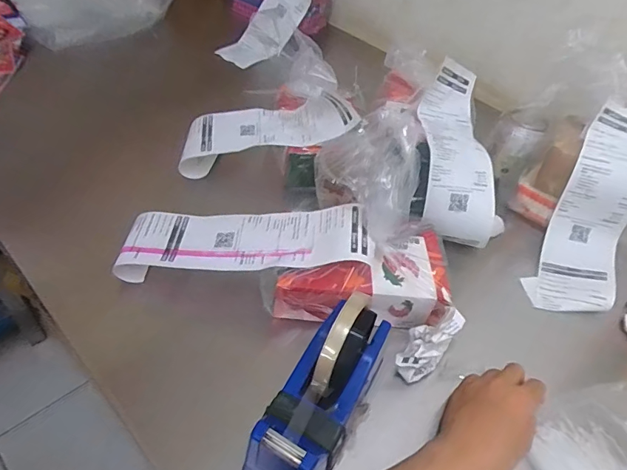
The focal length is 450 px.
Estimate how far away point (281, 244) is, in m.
0.424
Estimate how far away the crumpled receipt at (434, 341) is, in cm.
43.1
